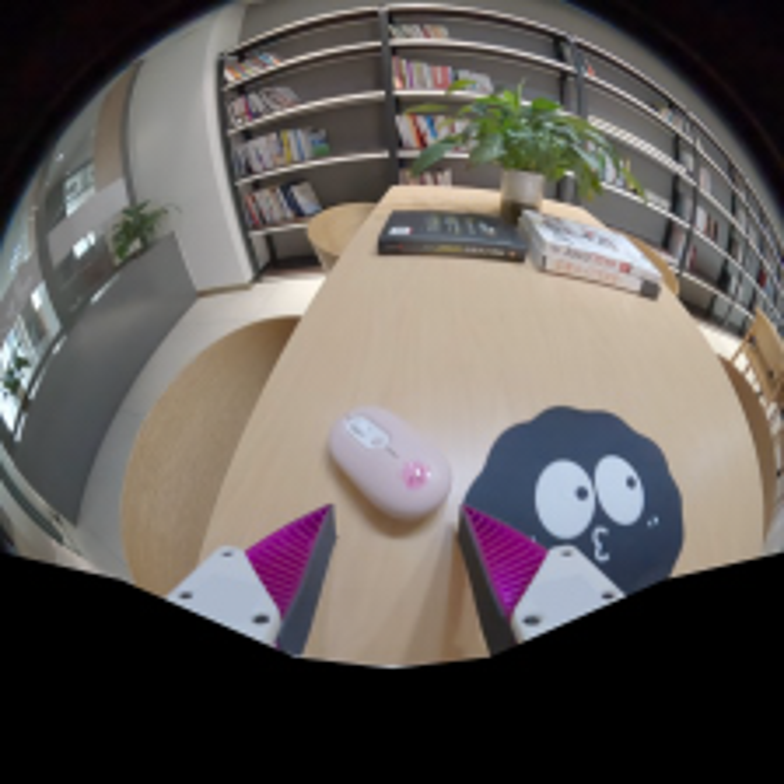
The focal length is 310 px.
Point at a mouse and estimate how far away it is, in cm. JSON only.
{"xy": [404, 474], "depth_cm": 19.0}
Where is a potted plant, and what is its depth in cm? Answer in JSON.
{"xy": [526, 155], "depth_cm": 39.9}
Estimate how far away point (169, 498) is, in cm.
28.8
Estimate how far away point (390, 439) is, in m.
0.21
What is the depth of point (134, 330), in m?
1.49
